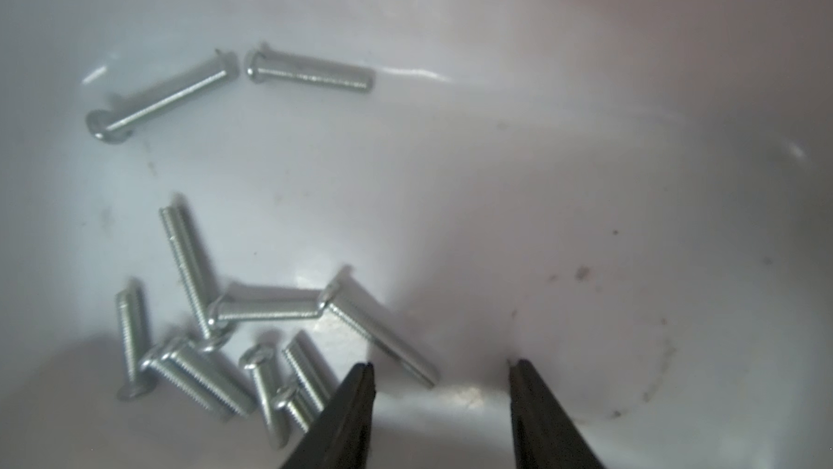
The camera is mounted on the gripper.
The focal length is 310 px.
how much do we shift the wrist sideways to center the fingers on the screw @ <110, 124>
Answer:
left by 97 millimetres
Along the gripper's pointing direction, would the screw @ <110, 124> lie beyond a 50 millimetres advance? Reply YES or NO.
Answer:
NO
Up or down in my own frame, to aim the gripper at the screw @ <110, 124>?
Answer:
up
